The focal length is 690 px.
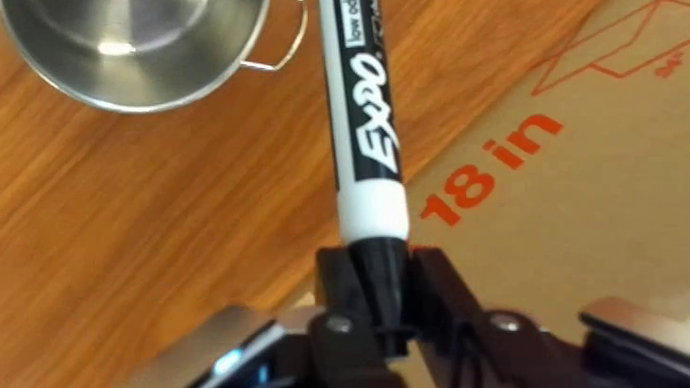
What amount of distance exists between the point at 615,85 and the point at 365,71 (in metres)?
0.203

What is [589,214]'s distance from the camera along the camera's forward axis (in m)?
0.303

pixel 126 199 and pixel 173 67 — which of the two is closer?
pixel 173 67

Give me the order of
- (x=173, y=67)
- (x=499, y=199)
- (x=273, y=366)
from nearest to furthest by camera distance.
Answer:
1. (x=273, y=366)
2. (x=173, y=67)
3. (x=499, y=199)

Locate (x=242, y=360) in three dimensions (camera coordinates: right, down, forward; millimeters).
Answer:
(-17, 28, 114)

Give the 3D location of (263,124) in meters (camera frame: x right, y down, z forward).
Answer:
(-0.041, -0.035, 0.343)

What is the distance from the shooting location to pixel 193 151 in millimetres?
335

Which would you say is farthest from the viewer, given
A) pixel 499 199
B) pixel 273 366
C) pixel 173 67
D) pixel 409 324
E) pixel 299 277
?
pixel 299 277

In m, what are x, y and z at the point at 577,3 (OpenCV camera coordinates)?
(0.119, -0.099, 0.379)

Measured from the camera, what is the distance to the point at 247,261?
1.227 feet

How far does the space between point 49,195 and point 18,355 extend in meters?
0.095

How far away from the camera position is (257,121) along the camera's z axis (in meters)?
0.341

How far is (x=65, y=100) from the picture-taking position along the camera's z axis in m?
0.301

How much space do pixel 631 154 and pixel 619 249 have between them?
0.161 feet

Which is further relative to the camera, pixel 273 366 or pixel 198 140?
pixel 198 140

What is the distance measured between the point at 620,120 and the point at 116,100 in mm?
219

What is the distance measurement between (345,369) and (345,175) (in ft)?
0.234

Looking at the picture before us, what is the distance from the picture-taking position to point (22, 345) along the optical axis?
34.6 cm

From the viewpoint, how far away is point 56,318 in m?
0.346

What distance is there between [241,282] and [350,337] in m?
0.265

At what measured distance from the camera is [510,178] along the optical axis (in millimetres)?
345

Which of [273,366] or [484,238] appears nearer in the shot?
[273,366]

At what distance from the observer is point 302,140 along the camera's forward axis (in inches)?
13.98
